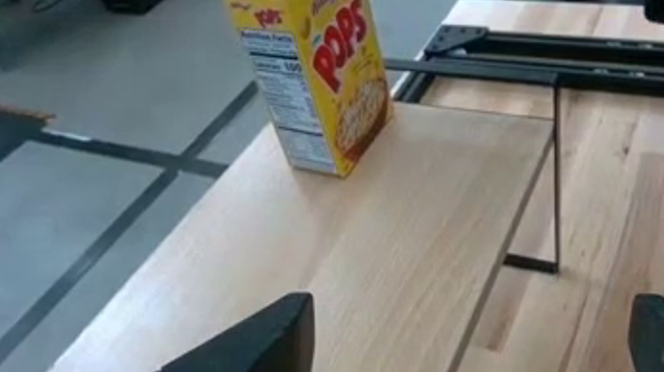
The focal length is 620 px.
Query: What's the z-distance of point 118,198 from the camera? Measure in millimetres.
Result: Its depth is about 2191 mm.
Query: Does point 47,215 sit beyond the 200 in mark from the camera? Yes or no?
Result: No
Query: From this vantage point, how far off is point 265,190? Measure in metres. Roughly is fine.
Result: Approximately 0.40 m.
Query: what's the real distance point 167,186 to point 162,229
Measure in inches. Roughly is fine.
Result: Estimated: 8 in.
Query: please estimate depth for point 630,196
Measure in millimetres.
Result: The camera is 508 mm from point 630,196.
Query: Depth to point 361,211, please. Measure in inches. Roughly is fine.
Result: Its depth is about 14 in.
